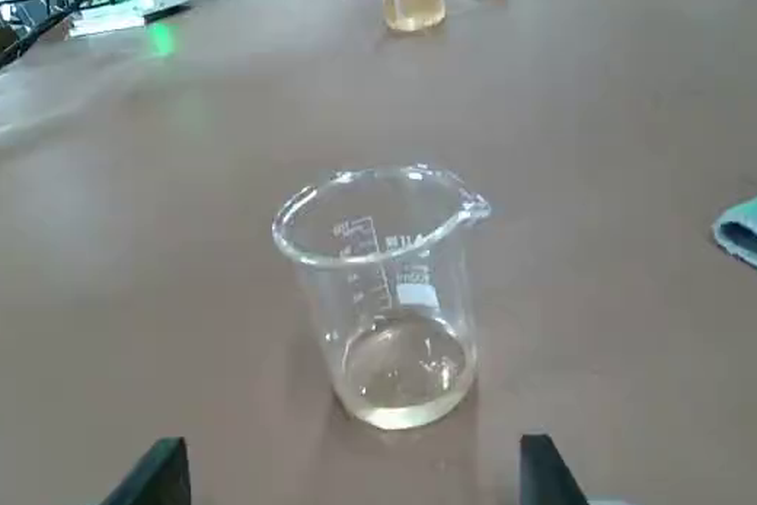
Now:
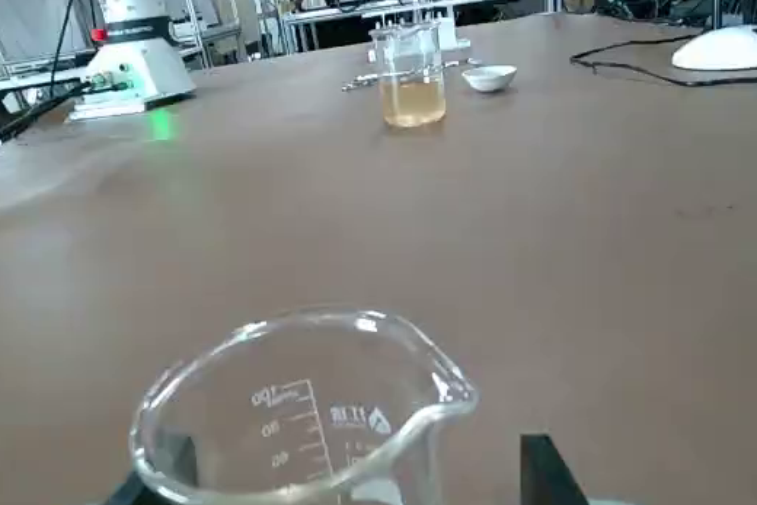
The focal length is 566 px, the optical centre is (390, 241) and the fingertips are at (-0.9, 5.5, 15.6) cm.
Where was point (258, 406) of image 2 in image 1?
[337, 236]
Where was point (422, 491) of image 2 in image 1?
[454, 276]
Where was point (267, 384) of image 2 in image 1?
[343, 220]
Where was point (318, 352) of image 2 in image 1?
[381, 196]
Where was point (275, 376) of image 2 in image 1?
[351, 213]
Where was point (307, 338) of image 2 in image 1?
[376, 185]
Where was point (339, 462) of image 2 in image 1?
[392, 278]
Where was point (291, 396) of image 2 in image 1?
[359, 229]
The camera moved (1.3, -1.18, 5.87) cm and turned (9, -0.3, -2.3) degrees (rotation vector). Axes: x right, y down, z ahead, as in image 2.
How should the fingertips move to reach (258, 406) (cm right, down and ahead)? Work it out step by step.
Same point in image 1: (337, 236)
Lens distortion: small
Without the rotation = (337, 236) rotated by (-9, 0.3, 2.3) degrees = (338, 323)
Disparity in y = 323 - 406 = -83 px
Pixels from centre = 323 - 241 = 82 px
Depth = (focal length * move down - pixels from centre * move ahead) / disparity = (566 * (-1.18) - 82 * 5.87) / (-83) = (-667.88 - 481.34) / (-83) = -1149.22 / (-83) = 13.8 cm
Right of the camera = (x - centre x) * depth / focal length = (258 - 390) * 13.8 / 566 = -3.2 cm
Down from the camera = (y - centre y) * depth / focal length = (406 - 241) * 13.8 / 566 = 4.0 cm
Offset = (right, down, depth) - fingertips = (-3.2, 4.0, 13.8) - (-0.9, 5.5, 15.6) = (-2.3, -1.5, -1.8) cm
Between the fingers? maybe
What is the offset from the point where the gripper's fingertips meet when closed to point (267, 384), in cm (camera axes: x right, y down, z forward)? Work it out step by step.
Same point in image 1: (343, 220)
Lens distortion: small
Without the rotation = (343, 220) rotated by (-9, 0.3, 2.3) degrees = (345, 307)
Disparity in x = 345 - 267 = 78 px
Pixels from centre = 345 - 390 = -45 px
Depth = (focal length * move right - pixels from centre * move ahead) / disparity = (566 * 1.3 - (-45) * 5.87) / 78 = (735.8 - (-264.15)) / 78 = 999.95 / 78 = 12.8 cm
Right of the camera = (x - centre x) * depth / focal length = (267 - 390) * 12.8 / 566 = -2.8 cm
Down from the camera = (y - centre y) * depth / focal length = (384 - 241) * 12.8 / 566 = 3.2 cm
Offset = (right, down, depth) - fingertips = (-2.8, 3.2, 12.8) - (-0.9, 5.5, 15.6) = (-1.9, -2.3, -2.8) cm
Between the fingers? no
